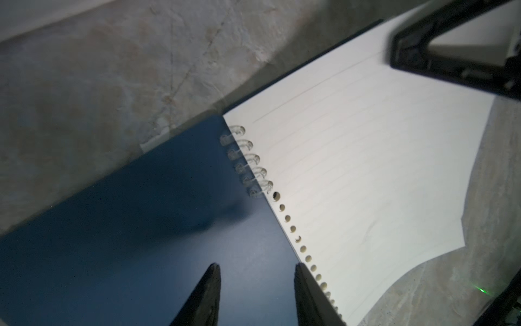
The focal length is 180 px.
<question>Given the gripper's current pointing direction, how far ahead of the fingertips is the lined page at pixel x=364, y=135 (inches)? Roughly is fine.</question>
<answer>around 3 in</answer>
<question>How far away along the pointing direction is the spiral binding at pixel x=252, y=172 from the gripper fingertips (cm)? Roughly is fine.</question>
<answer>around 5 cm</answer>
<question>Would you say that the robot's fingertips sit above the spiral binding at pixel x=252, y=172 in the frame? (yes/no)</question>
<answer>no</answer>
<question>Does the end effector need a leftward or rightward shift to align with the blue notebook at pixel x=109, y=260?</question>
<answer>left</answer>
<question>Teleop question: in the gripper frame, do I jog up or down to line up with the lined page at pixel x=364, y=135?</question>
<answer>up</answer>
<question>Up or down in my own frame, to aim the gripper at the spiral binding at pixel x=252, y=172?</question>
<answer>up</answer>
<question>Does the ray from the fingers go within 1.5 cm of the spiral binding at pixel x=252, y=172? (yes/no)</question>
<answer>no</answer>
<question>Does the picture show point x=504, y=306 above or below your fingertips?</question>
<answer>below</answer>
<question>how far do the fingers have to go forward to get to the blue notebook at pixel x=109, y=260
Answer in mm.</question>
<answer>around 10 mm</answer>
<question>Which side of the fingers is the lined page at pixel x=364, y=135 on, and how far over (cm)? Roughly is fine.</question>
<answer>right: 8 cm</answer>
